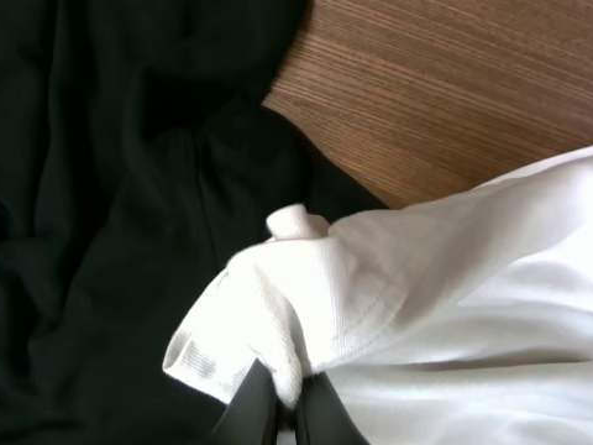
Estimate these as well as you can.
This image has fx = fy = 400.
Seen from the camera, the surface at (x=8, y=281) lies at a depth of 21 centimetres.
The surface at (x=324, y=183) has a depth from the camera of 21 centimetres.
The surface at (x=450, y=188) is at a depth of 22 centimetres.
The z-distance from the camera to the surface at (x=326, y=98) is 21 centimetres.
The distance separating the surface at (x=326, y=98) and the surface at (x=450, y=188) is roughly 8 centimetres.
